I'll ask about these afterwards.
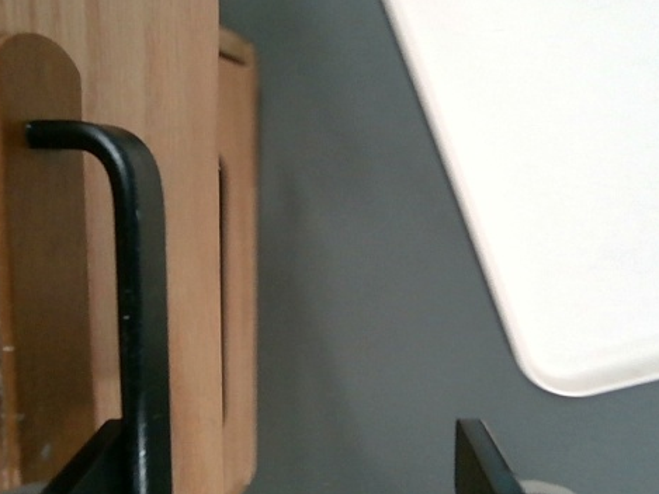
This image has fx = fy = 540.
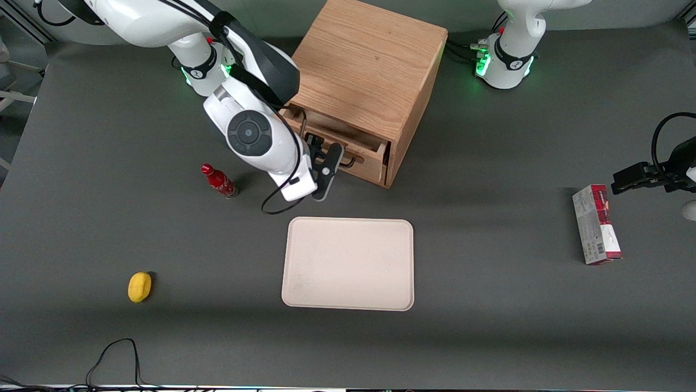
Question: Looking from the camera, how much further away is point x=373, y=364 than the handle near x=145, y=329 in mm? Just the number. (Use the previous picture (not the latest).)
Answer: 285

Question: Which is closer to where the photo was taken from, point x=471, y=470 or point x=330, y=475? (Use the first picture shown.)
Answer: point x=471, y=470

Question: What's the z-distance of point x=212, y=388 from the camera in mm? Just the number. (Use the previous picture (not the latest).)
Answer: 240

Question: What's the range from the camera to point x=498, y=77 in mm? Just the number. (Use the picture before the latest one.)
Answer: 366

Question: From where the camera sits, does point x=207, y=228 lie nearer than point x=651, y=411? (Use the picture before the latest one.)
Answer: Yes.

